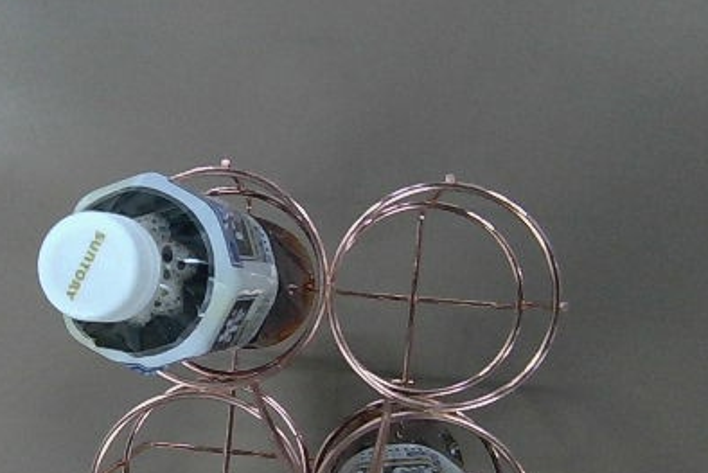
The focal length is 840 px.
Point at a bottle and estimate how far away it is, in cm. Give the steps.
Pixel: (159, 276)
Endpoints: (137, 368), (209, 198)
Span in pixels = sqrt((209 - 137)^2 + (368 - 198)^2) = 185 px
True span: about 6.3 cm
Depth = focal length * true span / span in pixels = 840 * 6.3 / 185 = 28.6 cm
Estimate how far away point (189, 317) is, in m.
0.275
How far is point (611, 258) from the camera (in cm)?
47.7
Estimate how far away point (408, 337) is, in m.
0.482
